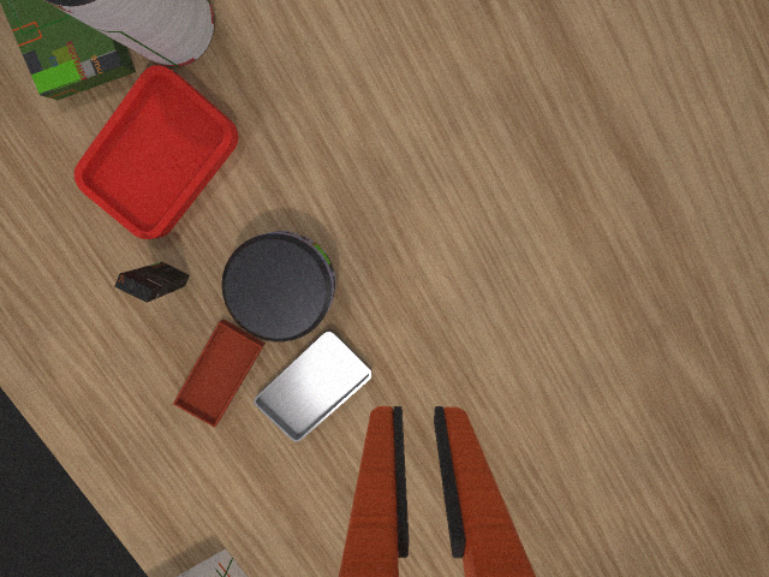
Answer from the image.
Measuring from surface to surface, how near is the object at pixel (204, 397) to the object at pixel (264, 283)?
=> 14 mm.
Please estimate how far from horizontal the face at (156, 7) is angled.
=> 90 degrees.
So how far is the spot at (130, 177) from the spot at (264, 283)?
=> 140 mm.
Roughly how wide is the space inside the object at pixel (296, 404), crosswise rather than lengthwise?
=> 51 mm.
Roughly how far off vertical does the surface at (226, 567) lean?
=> 0 degrees.
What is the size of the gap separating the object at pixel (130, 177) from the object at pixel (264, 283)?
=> 55 mm.
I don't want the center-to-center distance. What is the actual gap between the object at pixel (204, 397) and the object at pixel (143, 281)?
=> 41 mm.
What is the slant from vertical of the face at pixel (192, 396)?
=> 90 degrees.
